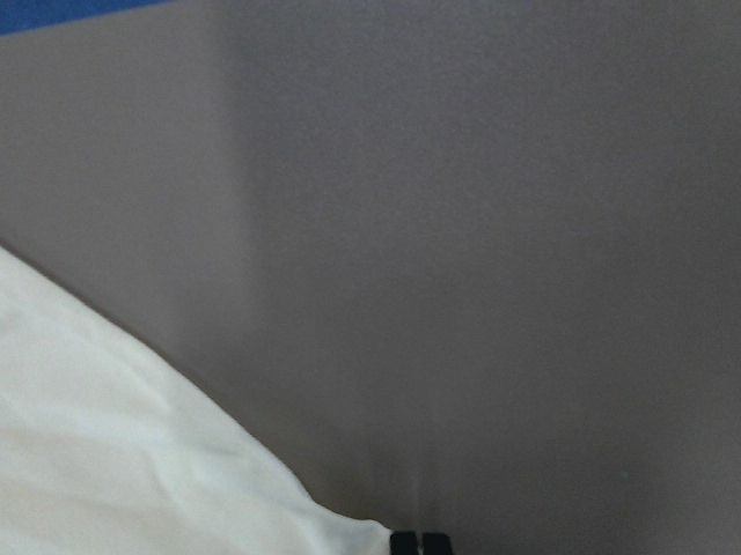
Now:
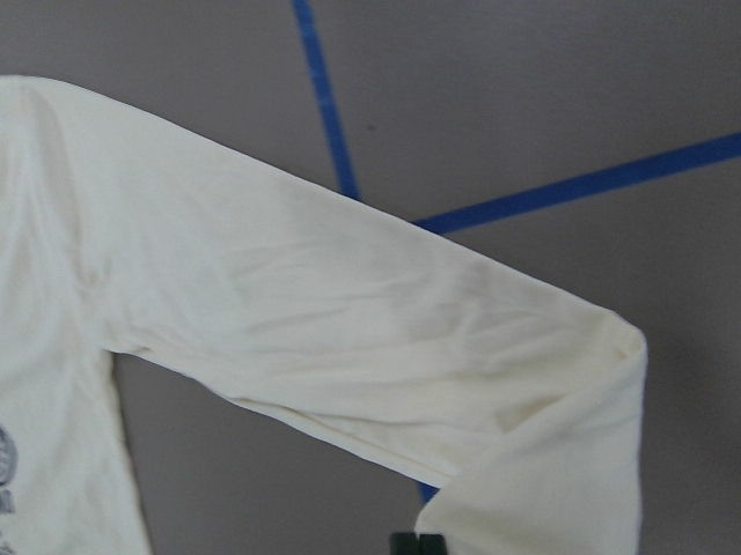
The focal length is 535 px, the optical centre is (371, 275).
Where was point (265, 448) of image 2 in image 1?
out of view
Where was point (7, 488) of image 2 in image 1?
out of view
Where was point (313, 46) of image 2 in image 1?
out of view
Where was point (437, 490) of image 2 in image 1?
out of view
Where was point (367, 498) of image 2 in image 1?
out of view
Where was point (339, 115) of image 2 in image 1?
out of view
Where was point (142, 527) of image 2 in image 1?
out of view
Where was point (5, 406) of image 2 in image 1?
out of view
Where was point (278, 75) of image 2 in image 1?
out of view
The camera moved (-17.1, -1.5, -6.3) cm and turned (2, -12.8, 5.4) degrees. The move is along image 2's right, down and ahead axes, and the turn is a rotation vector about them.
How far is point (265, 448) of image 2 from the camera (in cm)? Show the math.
Same point in image 1: out of view, so can't triangulate
Estimated depth ≈ 31.6 cm
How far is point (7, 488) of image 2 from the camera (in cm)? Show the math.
Same point in image 1: out of view, so can't triangulate
Estimated depth ≈ 39.4 cm
